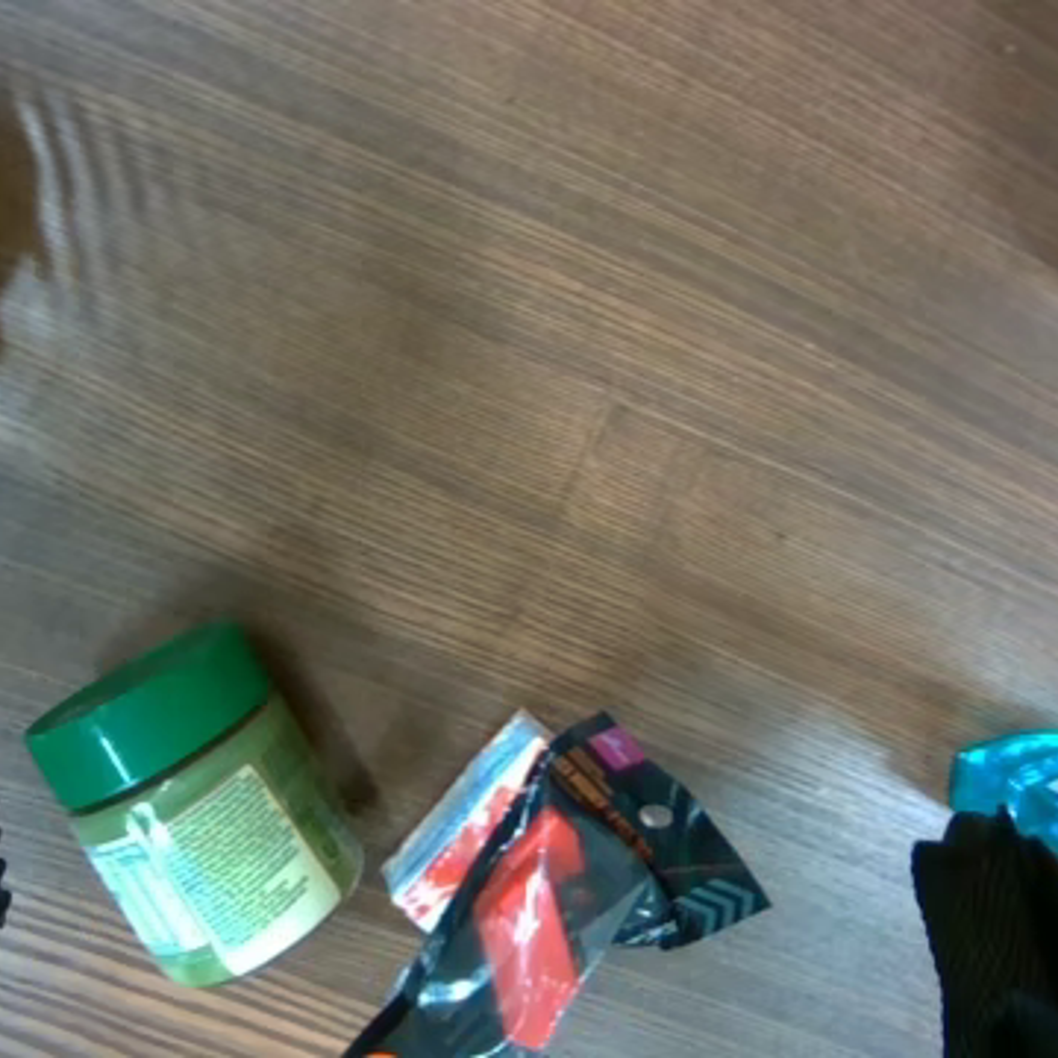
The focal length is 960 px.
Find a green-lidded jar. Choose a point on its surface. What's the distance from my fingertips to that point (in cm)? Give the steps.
Where the fingertips would meet: pixel (446, 869), depth ≈ 9.5 cm
Green-lidded jar: pixel (171, 750), depth ≈ 24.2 cm
Forward = object depth − fingertip depth = 24.2 − 9.5 = 14.7 cm
Right of the fingertips ≈ -7.1 cm
Down from the fingertips ≈ 2.2 cm
Total distance = √(forward² + right² + down²) = √(14.7² + (-7.1)² + 2.2²) = 16.5 cm
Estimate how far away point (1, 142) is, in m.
0.284
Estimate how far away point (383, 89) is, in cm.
30.3
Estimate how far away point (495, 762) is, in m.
0.305
